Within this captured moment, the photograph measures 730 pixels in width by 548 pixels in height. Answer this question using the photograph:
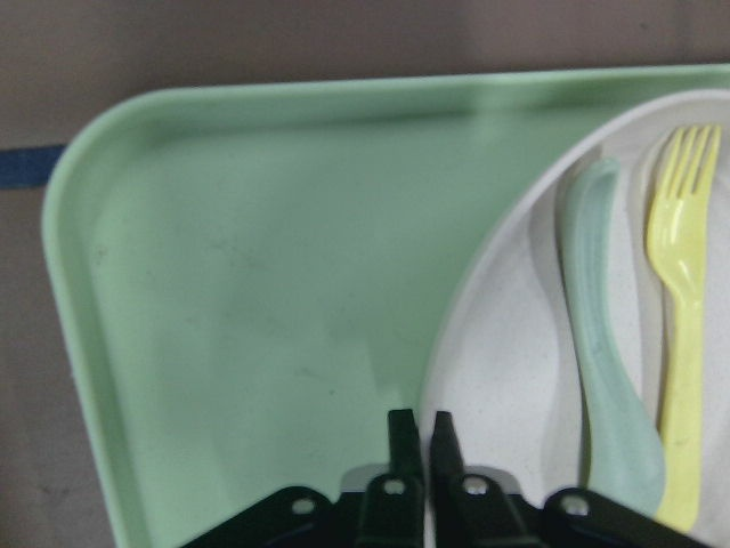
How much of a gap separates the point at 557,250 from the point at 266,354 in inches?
4.15

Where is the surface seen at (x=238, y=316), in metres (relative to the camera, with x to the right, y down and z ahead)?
(-0.042, 0.014, 0.165)

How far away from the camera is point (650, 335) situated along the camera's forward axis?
0.690ft

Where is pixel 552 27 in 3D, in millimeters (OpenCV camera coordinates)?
(62, -85, 185)

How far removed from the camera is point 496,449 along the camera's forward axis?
0.630ft

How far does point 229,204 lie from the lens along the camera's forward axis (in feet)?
0.517

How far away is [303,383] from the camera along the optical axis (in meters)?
0.178

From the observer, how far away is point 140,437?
162 millimetres

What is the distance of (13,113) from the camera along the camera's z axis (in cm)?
13.6

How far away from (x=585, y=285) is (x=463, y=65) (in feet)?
0.286

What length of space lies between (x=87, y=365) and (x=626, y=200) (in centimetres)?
18.5

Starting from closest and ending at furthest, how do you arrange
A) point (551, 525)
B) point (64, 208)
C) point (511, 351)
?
1. point (551, 525)
2. point (64, 208)
3. point (511, 351)

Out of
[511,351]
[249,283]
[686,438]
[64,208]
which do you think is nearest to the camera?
[64,208]

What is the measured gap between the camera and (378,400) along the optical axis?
0.190m

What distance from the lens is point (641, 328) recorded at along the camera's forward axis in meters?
0.208

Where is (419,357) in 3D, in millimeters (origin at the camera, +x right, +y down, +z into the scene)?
(16, 31, 193)

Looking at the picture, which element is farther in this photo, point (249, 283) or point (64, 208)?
point (249, 283)

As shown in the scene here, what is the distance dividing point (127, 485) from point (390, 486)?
3.89 inches

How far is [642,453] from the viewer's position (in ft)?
0.680

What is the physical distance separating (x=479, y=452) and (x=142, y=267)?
0.128 m

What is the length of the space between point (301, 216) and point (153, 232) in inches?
1.70

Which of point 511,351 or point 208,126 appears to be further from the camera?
point 511,351

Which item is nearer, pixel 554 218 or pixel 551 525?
pixel 551 525
